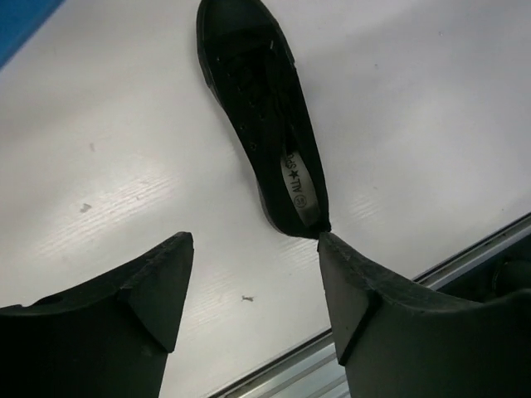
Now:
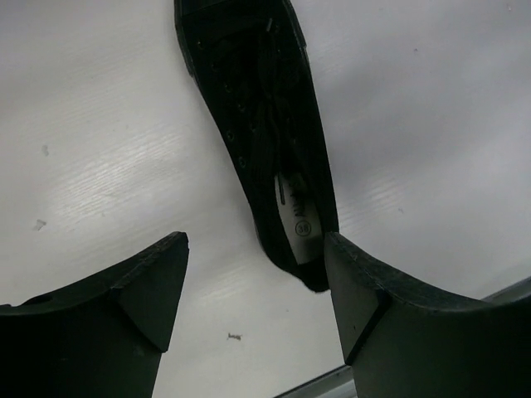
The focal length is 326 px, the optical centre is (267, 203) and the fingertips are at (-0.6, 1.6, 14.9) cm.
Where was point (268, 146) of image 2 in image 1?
[275, 133]
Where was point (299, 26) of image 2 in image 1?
[288, 47]
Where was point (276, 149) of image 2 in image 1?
[281, 135]
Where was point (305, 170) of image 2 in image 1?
[304, 151]
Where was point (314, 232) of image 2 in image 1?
[310, 203]
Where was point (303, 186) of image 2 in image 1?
[299, 167]
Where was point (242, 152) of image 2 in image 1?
[253, 139]
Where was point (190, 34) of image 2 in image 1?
[210, 54]
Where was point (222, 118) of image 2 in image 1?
[236, 114]
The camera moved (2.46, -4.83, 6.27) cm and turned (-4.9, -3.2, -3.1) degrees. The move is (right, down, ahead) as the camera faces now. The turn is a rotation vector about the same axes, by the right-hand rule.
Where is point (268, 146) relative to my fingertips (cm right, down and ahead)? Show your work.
In image 1: (275, 133)
Lens distortion: small
Corrected for the turn = (275, 133) rotated by (4.9, 3.2, 3.1) degrees = (298, 104)
Parallax in y = 104 − 146 = -42 px
Pixels from centre = 104 − 203 = -99 px
Depth = (focal length × move down − pixels from centre × move ahead) ÷ parallax = (326 × (-4.83) − (-99) × 6.27) ÷ (-42) = (-1574.58 − (-620.73)) ÷ (-42) = -953.85 ÷ (-42) = 22.7 cm
Right of the camera = (x − centre x) × depth ÷ focal length = (268 − 267) × 22.7 ÷ 326 = 0.1 cm
Down from the camera = (y − centre y) × depth ÷ focal length = (146 − 203) × 22.7 ÷ 326 = -4.0 cm
Offset = (right, down, depth) − fingertips = (0.1, -4.0, 22.7) − (-0.6, 1.6, 14.9) = (0.7, -5.6, 7.8) cm
Between the fingers? no
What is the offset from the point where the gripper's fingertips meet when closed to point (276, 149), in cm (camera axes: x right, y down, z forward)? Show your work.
In image 1: (281, 135)
Lens distortion: small
Corrected for the turn = (281, 135) rotated by (4.9, 3.2, 3.1) degrees = (304, 106)
Parallax in y = 106 − 149 = -43 px
Pixels from centre = 106 − 203 = -97 px
Depth = (focal length × move down − pixels from centre × move ahead) ÷ parallax = (326 × (-4.83) − (-97) × 6.27) ÷ (-43) = (-1574.58 − (-608.19)) ÷ (-43) = -966.39 ÷ (-43) = 22.5 cm
Right of the camera = (x − centre x) × depth ÷ focal length = (276 − 267) × 22.5 ÷ 326 = 0.6 cm
Down from the camera = (y − centre y) × depth ÷ focal length = (149 − 203) × 22.5 ÷ 326 = -3.7 cm
Offset = (right, down, depth) − fingertips = (0.6, -3.7, 22.5) − (-0.6, 1.6, 14.9) = (1.2, -5.3, 7.6) cm
Between the fingers? no
